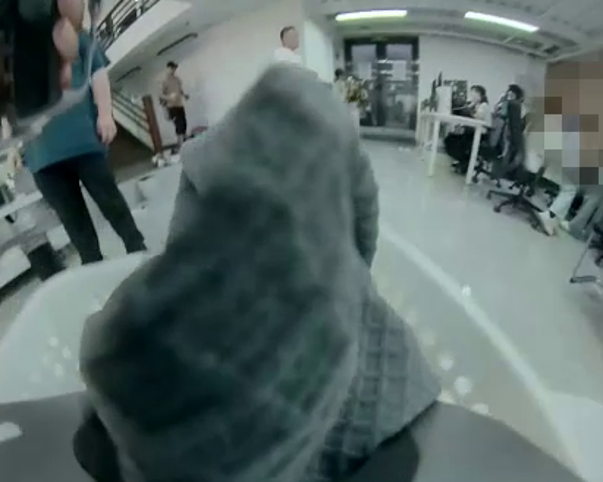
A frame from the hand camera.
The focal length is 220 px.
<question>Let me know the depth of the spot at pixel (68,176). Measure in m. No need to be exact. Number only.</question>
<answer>0.72</answer>
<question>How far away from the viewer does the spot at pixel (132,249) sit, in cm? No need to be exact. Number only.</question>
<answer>114</answer>
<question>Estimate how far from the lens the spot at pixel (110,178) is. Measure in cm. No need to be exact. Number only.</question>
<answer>90</answer>
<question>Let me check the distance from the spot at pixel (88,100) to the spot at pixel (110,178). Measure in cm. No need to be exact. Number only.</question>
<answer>42</answer>
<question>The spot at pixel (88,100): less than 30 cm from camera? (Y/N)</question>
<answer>N.</answer>
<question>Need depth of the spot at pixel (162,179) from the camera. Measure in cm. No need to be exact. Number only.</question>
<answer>232</answer>
